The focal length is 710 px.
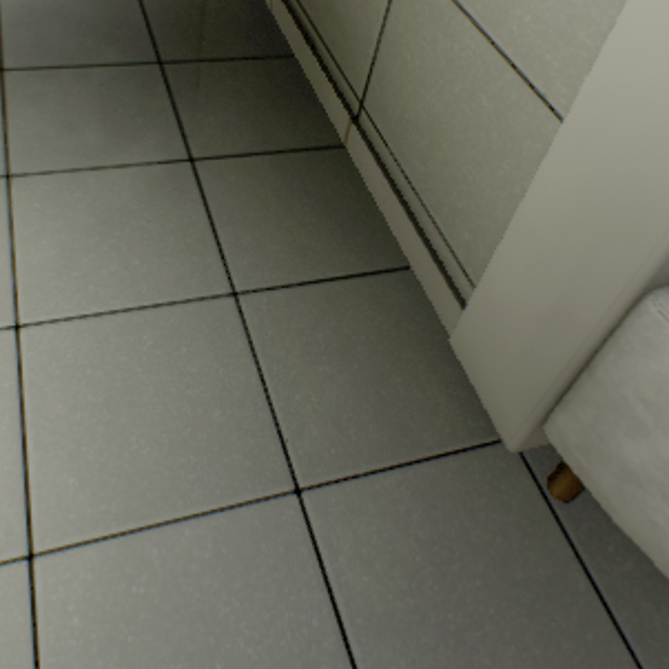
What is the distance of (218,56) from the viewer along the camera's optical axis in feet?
7.54

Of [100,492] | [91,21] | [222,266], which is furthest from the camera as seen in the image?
[91,21]

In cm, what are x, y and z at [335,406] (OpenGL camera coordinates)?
(0, -14, -161)

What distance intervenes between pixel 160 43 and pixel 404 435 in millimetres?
1578

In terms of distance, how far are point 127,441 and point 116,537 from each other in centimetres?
18

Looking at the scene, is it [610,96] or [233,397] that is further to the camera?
[233,397]

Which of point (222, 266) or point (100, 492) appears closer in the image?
point (100, 492)

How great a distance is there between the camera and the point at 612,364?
4.15 feet

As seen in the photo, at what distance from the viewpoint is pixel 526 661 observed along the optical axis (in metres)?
1.40

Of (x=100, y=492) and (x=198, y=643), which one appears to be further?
(x=100, y=492)

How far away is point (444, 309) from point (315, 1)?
3.79 ft

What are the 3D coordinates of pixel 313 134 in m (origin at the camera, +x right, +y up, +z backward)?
(-0.07, 0.63, -2.15)

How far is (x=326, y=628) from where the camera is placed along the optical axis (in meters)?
1.35

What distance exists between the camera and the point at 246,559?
1.38 metres

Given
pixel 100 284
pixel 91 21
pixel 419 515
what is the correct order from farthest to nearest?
pixel 91 21 → pixel 100 284 → pixel 419 515

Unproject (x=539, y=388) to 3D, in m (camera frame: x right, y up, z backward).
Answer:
(0.40, -0.09, -1.48)

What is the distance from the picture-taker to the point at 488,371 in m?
1.64

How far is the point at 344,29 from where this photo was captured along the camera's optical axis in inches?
80.1

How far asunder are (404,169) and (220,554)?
41.3 inches

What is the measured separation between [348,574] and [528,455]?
488mm

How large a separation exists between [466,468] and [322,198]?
0.83 metres

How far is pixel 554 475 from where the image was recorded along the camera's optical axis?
1575 mm

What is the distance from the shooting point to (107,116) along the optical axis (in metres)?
2.01
